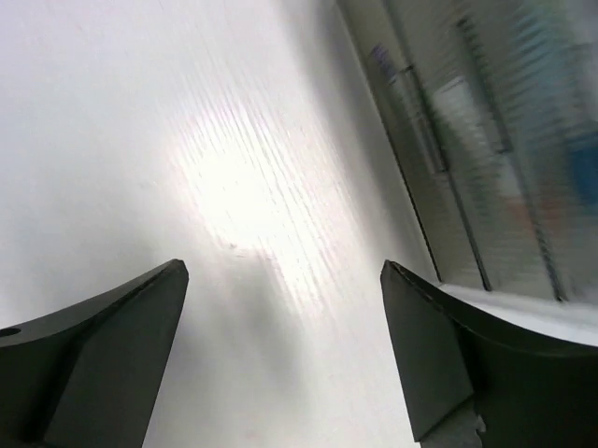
- In this picture, how far from the camera is the surface at (x=211, y=90)? In cm, please.
- Depth: 25.1 centimeters.
- how far is the surface at (x=274, y=171) from the surface at (x=284, y=94) in real life
In cm, please.
- About 5.7 centimeters apart.
- Where along the depth axis is the surface at (x=48, y=39), counting from the camera? In cm, please.
- I'd say 22.7 centimeters.
- Estimate the camera's range to the surface at (x=124, y=337). In cm, please.
- About 9.8 centimeters from the camera.
